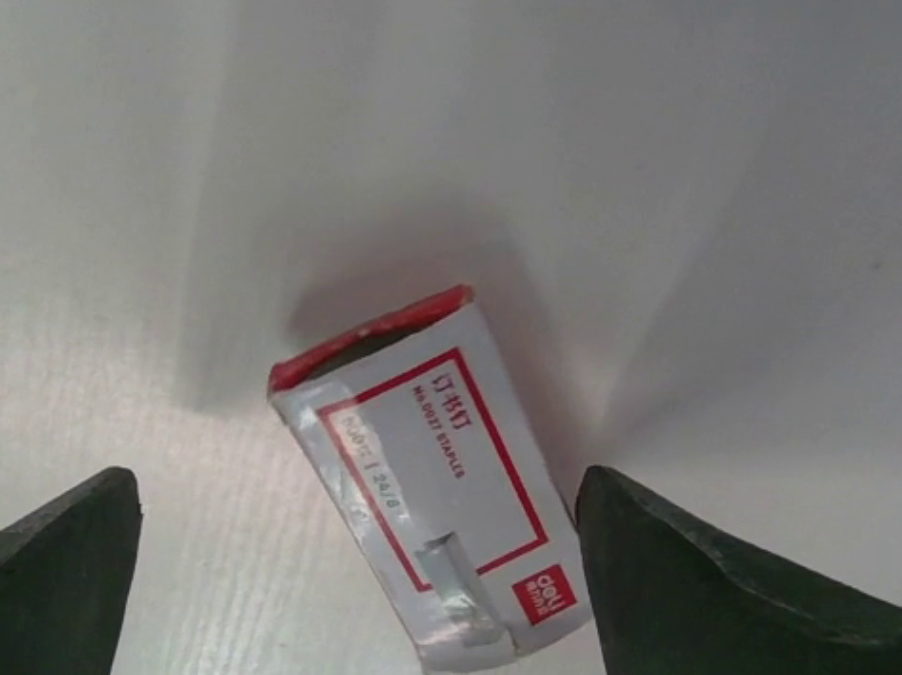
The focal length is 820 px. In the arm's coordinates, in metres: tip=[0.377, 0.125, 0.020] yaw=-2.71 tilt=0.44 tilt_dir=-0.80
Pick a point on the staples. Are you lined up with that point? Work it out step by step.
Staples: at (451, 607)
Where the gripper would land: (356, 482)
Error right in the picture ≈ 0.018 m
Error up in the picture ≈ -0.018 m
Picture right, in the arm's axes = (cos(yaw), sin(yaw)) = (cos(-2.71), sin(-2.71)) = (-0.908, -0.418)
Picture up, in the arm's axes = (-sin(yaw), cos(yaw)) = (0.418, -0.908)
Move = error right · picture right + error up · picture up = 0.018 · (-0.908, -0.418) + (-0.018) · (0.418, -0.908) = (-0.024, 0.009) m
Target = tip + move = (0.377, 0.125) + (-0.024, 0.009) = (0.353, 0.134) m
Distance to move = √((-0.024)² + 0.009²) = 0.026 m
Lined up (within 0.02 m)? 0.026 ≥ 0.02, so no
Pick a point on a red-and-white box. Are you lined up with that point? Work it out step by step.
Red-and-white box: at (429, 483)
Where the gripper would land: (356, 482)
Error right in the picture ≈ 0.013 m
Error up in the picture ≈ 0.007 m
Picture right, in the arm's axes = (cos(yaw), sin(yaw)) = (cos(-2.71), sin(-2.71)) = (-0.908, -0.418)
Picture up, in the arm's axes = (-sin(yaw), cos(yaw)) = (0.418, -0.908)
Move = error right · picture right + error up · picture up = 0.013 · (-0.908, -0.418) + 0.007 · (0.418, -0.908) = (-0.009, -0.012) m
Target = tip + move = (0.377, 0.125) + (-0.009, -0.012) = (0.368, 0.113) m
Distance to move = √((-0.009)² + (-0.012)²) = 0.015 m
Lined up (within 0.02 m)? 0.015 < 0.02, so yes
